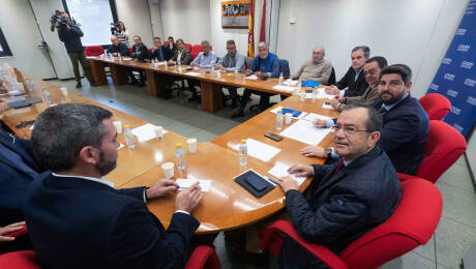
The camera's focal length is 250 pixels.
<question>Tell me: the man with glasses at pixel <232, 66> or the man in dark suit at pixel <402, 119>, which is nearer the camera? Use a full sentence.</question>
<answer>The man with glasses at pixel <232, 66> and the man in dark suit at pixel <402, 119> differ in depth, and the closer of them is the man in dark suit.</answer>
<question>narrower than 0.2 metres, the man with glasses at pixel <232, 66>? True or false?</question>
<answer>False.</answer>
